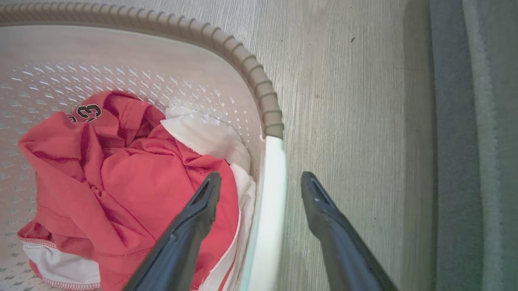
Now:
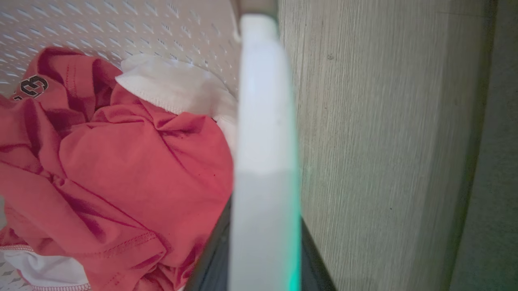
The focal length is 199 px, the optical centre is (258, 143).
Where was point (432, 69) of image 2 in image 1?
[395, 106]
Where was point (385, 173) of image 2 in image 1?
[367, 187]
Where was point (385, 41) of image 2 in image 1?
[357, 86]
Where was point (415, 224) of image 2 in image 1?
[398, 235]
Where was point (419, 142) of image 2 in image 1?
[392, 160]
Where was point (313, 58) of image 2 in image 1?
[304, 96]
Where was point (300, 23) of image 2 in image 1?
[294, 72]
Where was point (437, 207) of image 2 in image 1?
[416, 220]
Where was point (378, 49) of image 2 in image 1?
[353, 91]
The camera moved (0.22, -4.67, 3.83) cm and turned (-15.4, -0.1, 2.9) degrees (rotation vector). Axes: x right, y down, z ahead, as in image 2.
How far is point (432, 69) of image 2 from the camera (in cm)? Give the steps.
Match in image 1: (395, 106)
Lens distortion: too large to triangulate
Depth by eye ≈ 17.5 cm
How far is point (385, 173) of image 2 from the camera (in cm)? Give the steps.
Match in image 1: (367, 187)
Lens distortion: small
Without the rotation = (367, 187) rotated by (15.4, 0.1, -2.9) degrees = (366, 127)
Shift in y = 127 − 173 = -46 px
Pixels from centre = 127 − 143 = -16 px
Depth = (focal length × move down − pixels from centre × move ahead) / shift = (199 × (-4.67) − (-16) × 3.83) / (-46) = (-929.33 − (-61.28)) / (-46) = -868.05 / (-46) = 18.9 cm
